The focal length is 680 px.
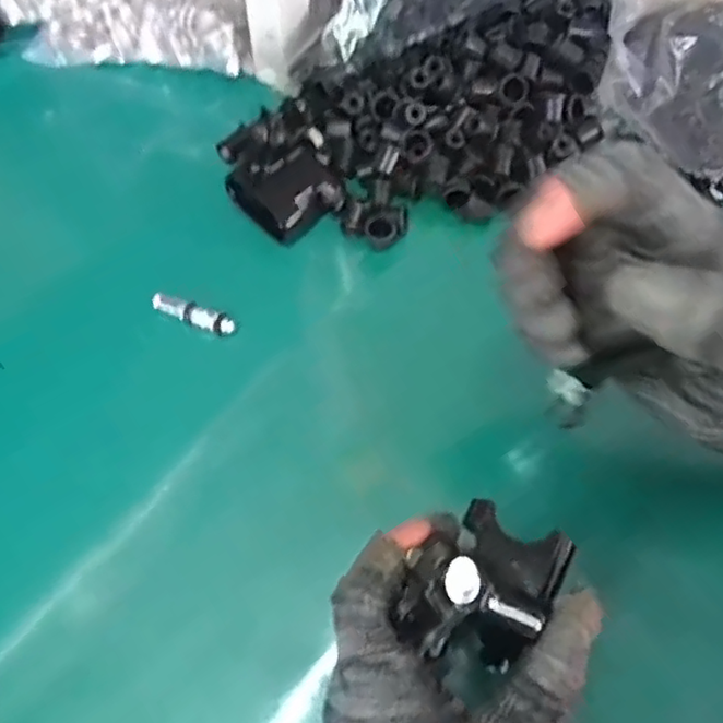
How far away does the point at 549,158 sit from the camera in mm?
424

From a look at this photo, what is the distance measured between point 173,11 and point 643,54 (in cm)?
31.2

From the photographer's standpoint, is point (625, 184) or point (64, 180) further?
point (64, 180)

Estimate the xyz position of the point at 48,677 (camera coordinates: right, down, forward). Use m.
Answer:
(-0.330, 0.334, 0.722)

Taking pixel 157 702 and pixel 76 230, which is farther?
pixel 157 702

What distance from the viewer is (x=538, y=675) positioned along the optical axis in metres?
0.229

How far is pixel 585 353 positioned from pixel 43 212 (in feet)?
1.791

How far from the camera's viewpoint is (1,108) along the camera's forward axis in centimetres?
58.4

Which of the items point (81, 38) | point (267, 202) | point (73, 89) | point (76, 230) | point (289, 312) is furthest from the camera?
point (289, 312)

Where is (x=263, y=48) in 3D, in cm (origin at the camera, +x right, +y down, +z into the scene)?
(-6.7, -21.5, 47.0)

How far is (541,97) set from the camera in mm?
428

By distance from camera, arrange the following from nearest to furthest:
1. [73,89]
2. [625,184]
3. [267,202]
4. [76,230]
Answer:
1. [625,184]
2. [267,202]
3. [73,89]
4. [76,230]

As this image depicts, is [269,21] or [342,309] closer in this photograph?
[269,21]

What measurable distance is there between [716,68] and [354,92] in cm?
23.0

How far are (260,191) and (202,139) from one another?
0.278 meters

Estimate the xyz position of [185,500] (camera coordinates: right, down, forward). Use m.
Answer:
(-0.214, 0.169, 0.830)

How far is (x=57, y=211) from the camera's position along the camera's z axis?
0.643 metres

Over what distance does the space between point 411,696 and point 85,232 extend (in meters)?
0.570

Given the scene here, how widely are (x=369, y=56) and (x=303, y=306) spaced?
35.3cm

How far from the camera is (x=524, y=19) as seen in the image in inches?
17.72

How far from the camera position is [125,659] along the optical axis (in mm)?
770

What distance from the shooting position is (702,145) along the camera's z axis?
0.439m

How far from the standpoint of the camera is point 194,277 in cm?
71.6
